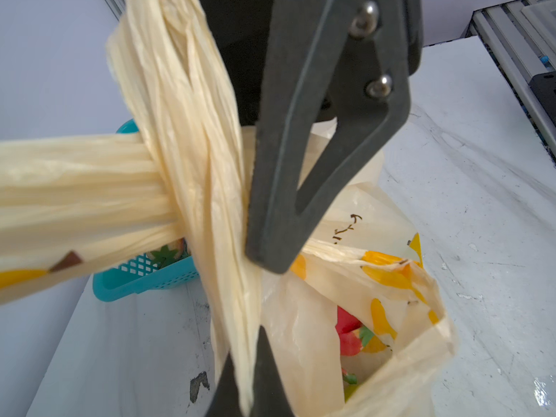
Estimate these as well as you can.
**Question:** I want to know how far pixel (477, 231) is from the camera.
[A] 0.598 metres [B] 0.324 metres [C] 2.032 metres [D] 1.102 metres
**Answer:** [B]

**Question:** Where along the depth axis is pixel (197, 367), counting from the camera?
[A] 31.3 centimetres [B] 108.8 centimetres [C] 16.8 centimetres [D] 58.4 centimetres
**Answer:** [A]

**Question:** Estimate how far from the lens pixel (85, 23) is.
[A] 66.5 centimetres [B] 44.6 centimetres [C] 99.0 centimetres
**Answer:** [B]

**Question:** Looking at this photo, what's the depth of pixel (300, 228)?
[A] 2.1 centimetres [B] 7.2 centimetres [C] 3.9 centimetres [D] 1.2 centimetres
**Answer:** [B]

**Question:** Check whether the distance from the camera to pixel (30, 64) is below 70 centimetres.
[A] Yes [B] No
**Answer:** [A]

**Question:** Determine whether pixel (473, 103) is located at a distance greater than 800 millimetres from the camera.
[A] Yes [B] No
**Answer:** [B]

